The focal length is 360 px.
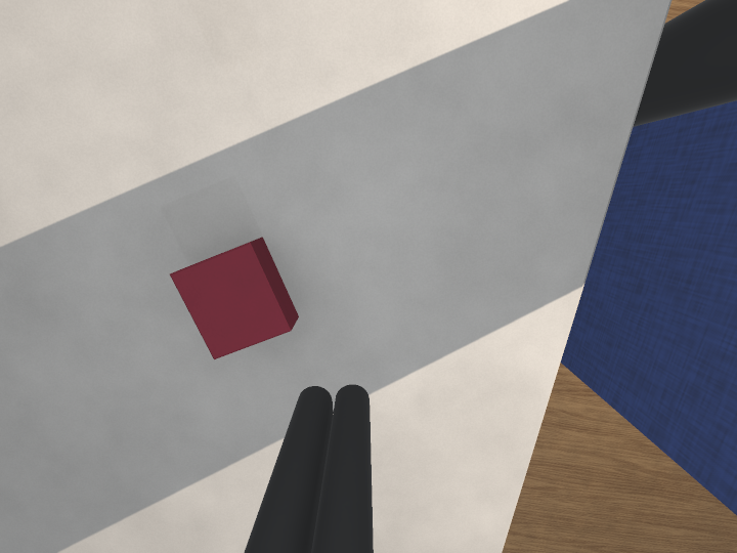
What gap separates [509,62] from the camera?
146 millimetres

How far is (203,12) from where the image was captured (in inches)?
5.57

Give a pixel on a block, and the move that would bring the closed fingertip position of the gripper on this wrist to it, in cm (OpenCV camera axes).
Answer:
(236, 298), offset (-4.4, -2.4, 5.2)

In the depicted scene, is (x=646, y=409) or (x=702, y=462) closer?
(x=702, y=462)

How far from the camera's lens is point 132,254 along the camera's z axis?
16.2 centimetres

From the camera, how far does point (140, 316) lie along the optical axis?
0.553 feet

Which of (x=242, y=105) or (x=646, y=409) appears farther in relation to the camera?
(x=646, y=409)

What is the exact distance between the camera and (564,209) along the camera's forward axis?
0.159 metres

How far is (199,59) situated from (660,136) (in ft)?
2.395

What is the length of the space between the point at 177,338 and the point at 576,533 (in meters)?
1.505

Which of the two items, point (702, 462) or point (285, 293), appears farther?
point (702, 462)

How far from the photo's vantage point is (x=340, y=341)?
6.76 inches

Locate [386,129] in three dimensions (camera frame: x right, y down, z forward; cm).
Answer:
(0.7, -6.1, 15.1)

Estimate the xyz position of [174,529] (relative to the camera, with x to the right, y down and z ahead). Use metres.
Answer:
(-0.104, 0.135, 0.195)

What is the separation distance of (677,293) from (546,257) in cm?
51.4

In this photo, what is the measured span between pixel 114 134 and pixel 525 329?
19.8cm

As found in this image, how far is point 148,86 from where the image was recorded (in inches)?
5.80

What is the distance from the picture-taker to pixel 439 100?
0.488 feet
